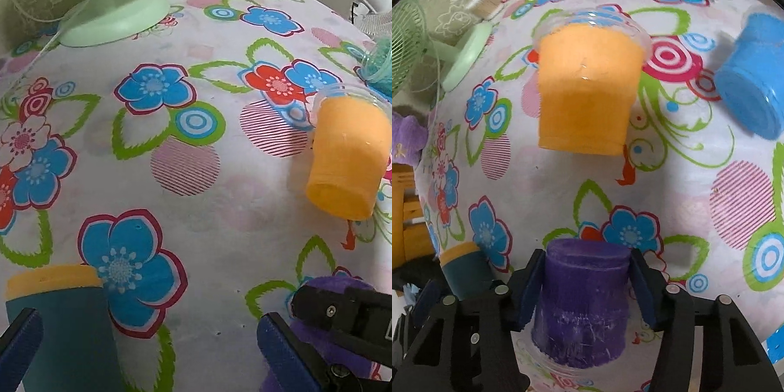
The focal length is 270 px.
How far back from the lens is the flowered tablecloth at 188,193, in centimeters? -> 20.3 cm.
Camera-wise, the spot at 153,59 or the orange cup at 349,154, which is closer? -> The orange cup at 349,154.
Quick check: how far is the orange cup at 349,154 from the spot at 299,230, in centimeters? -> 6.9 cm.
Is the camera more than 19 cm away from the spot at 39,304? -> No.
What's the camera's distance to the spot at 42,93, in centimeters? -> 26.6 cm.
